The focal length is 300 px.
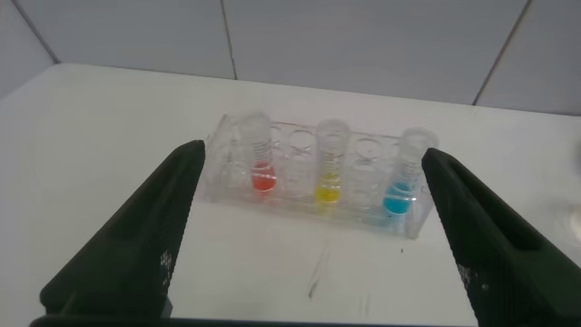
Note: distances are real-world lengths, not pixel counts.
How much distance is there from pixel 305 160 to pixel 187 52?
0.314 m

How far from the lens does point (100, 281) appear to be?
0.064 m

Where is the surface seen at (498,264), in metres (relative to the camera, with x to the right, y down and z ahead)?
(0.054, 0.025, 0.075)

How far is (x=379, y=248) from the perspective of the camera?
314 millimetres

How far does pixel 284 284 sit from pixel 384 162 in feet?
0.541

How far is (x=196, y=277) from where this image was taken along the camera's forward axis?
11.78 inches

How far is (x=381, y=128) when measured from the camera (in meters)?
0.439

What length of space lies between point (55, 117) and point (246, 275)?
42.6 cm

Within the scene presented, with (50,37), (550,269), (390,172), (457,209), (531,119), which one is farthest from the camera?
(50,37)

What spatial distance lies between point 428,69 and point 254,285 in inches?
15.23

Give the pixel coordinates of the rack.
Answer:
(312, 173)

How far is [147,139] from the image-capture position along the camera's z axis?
43.6 cm

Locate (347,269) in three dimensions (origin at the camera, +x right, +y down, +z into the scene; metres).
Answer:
(0.060, 0.104, 0.300)

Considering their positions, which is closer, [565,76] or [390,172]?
[390,172]

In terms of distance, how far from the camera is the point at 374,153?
0.322 m

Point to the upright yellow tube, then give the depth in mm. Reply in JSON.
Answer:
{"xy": [329, 163], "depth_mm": 278}

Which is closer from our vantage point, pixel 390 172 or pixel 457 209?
pixel 457 209

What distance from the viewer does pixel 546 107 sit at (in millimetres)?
439

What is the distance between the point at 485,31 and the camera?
0.384 metres
